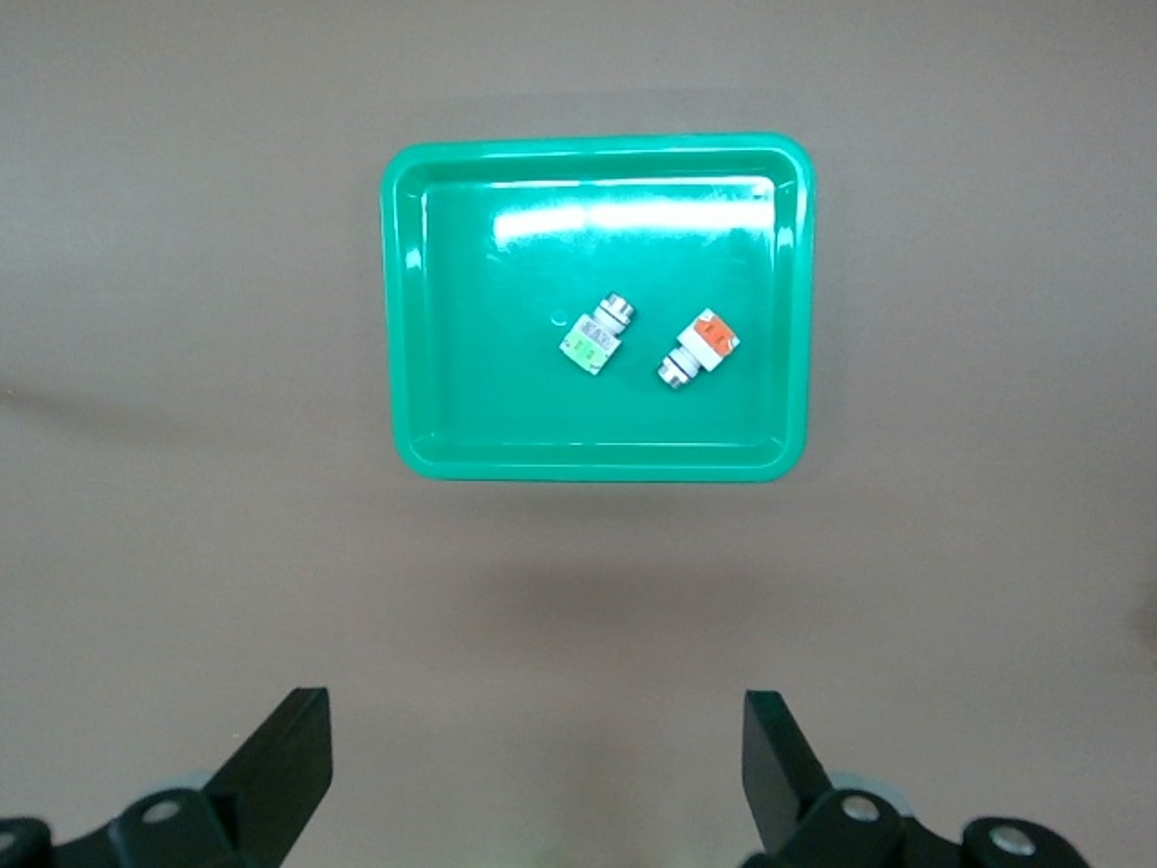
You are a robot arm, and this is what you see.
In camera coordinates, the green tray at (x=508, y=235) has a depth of 0.565 metres.
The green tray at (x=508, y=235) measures 0.327 metres across.
